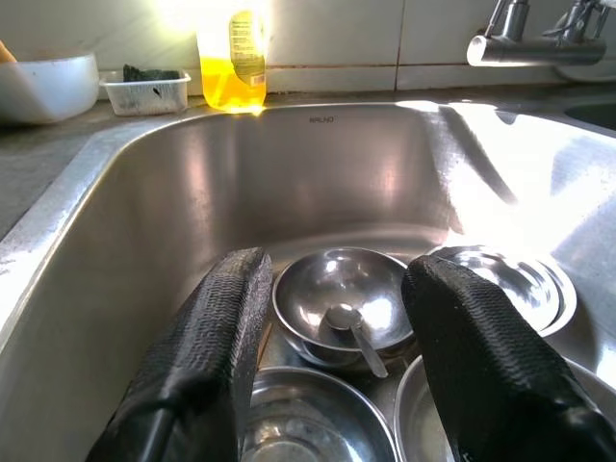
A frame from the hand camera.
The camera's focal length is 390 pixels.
Operator: How far is the spot at pixel (576, 281) from me, looking through this camera (millimetres)?
Robot: approximately 398 mm
Operator: Estimate how far the spot at pixel (61, 115) lies from the spot at pixel (241, 406) in the physical scene. (in millimetres)
Robot: approximately 406 mm
Operator: Let me know the depth of the spot at pixel (551, 170). (in millimetres)
Robot: approximately 419 mm
Operator: What distance is the spot at pixel (61, 115) from the camera at (millimetres)?
Robot: approximately 374 mm
Operator: Order the spot at pixel (377, 160) and the spot at pixel (90, 139) by distance to the camera: which is closest?
Robot: the spot at pixel (90, 139)
